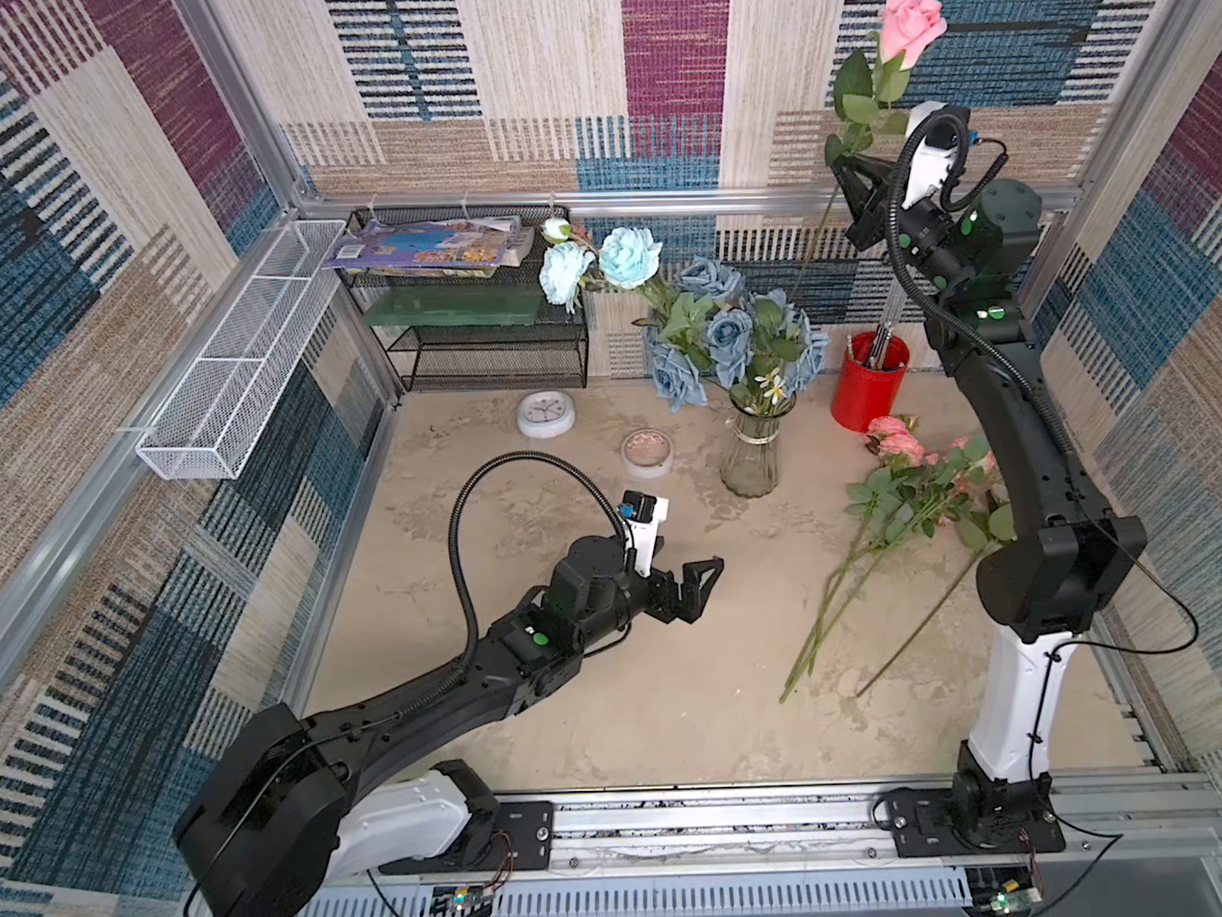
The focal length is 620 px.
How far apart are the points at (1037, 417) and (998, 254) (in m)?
0.15
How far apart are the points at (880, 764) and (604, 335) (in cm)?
82.3
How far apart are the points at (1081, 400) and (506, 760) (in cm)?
101.7
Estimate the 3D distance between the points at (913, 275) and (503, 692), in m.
0.95
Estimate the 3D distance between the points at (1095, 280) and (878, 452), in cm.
41.6
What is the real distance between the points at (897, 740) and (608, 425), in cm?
68.4
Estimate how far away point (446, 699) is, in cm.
51.6
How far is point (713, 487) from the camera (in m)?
1.07
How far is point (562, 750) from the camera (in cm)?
81.3
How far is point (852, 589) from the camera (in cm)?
94.1
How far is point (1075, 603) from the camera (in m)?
0.55
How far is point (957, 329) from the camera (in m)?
0.56
